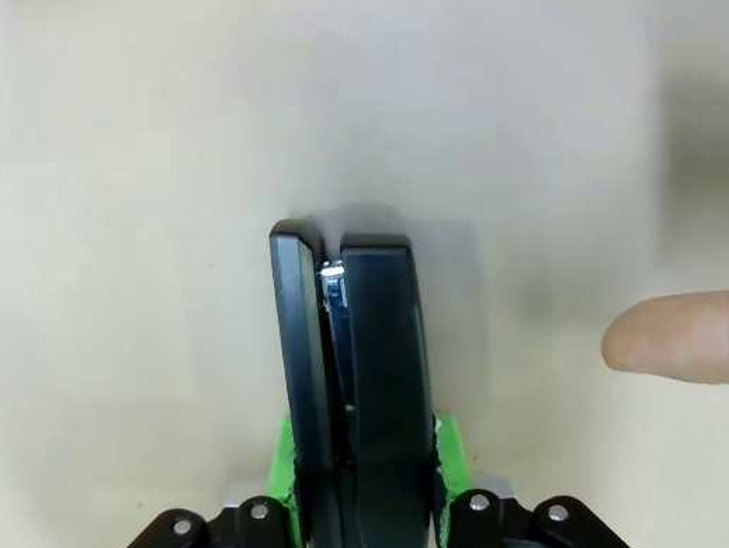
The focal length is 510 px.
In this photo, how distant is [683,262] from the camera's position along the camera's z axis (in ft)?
0.47

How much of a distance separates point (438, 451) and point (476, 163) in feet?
0.26

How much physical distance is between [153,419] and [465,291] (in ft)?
0.36

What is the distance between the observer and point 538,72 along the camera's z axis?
0.447 ft

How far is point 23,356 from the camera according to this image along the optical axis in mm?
158

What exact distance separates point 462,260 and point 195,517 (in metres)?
0.10

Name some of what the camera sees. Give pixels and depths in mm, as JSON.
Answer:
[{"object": "small black stapler", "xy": [368, 398], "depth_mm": 118}]

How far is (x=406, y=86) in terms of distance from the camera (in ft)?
0.45

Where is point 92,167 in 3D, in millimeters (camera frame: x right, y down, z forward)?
(-86, -35, 145)

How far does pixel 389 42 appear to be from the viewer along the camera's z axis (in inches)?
5.37

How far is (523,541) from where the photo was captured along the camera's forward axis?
91 millimetres

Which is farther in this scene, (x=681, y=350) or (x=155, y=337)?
(x=155, y=337)

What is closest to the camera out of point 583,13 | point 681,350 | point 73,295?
point 681,350

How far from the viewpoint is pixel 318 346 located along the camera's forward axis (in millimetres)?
119

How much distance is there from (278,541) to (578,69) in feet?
0.48

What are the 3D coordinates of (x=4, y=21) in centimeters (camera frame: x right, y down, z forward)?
(-12.9, -9.3, 13.6)

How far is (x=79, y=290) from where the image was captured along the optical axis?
0.499ft

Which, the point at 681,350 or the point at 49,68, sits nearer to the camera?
the point at 681,350
